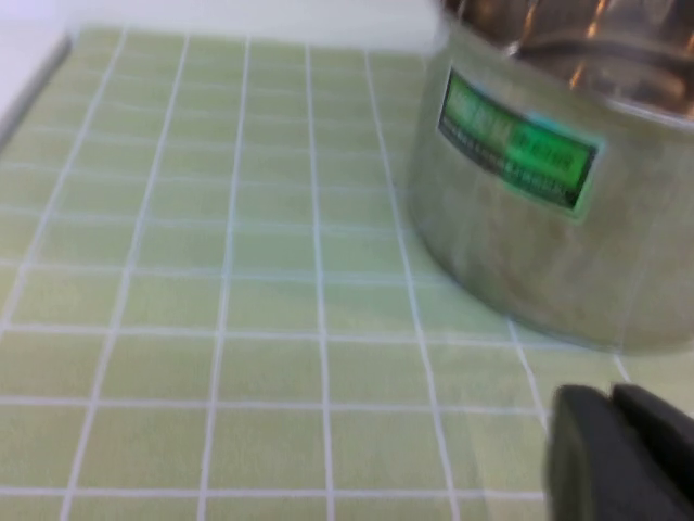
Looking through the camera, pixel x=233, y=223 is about 0.39 meters away.
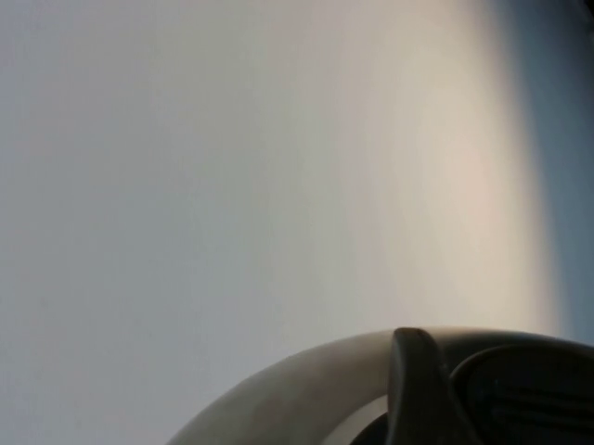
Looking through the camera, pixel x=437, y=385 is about 0.09 meters away.
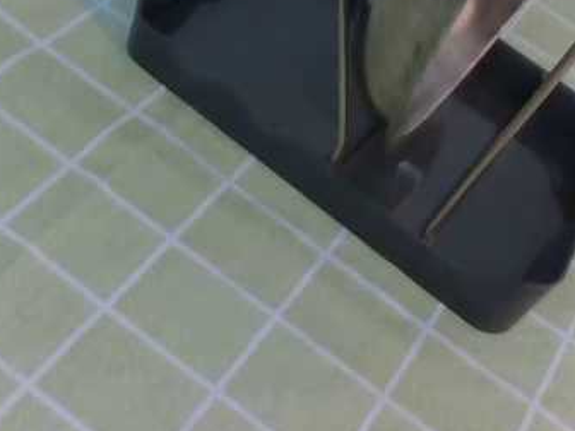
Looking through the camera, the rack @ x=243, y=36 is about 0.46 meters away.
